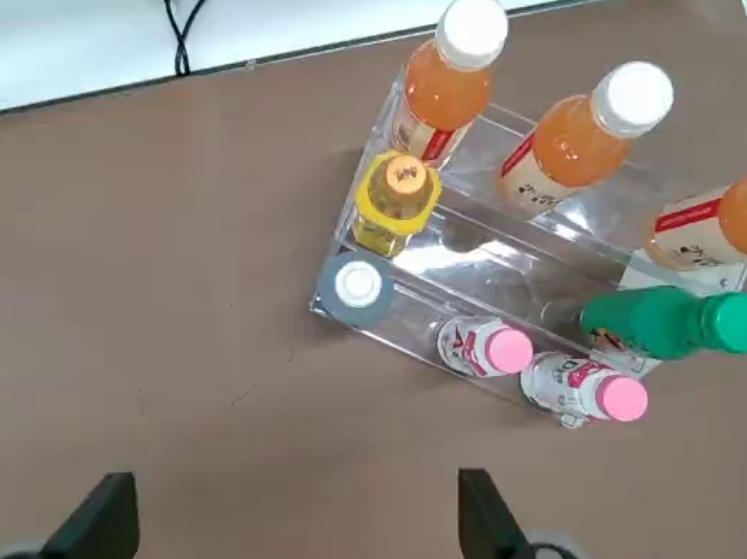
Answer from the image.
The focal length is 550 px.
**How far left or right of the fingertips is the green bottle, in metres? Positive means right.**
+0.282

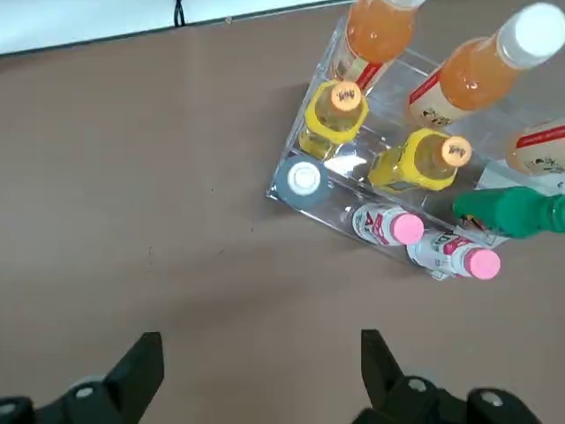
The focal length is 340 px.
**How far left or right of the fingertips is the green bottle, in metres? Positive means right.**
+0.283

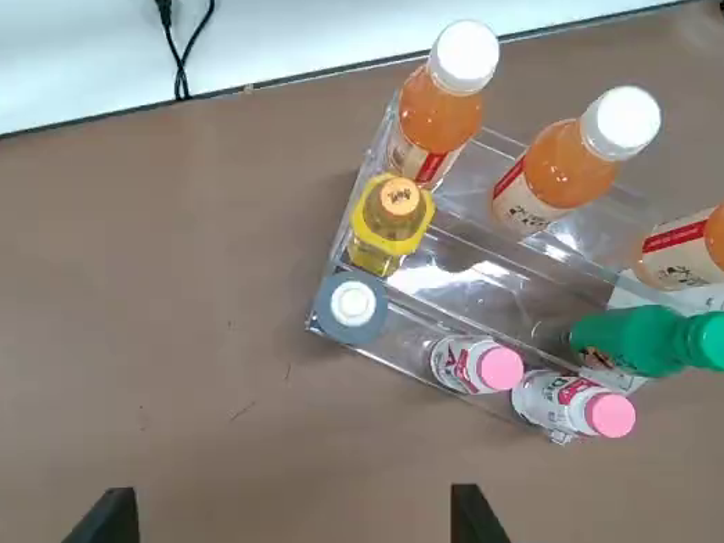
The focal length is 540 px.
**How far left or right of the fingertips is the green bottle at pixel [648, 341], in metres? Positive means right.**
+0.281

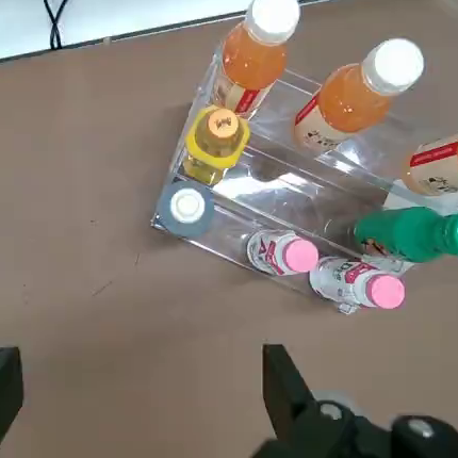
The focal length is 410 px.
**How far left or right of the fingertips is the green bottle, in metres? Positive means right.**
+0.281

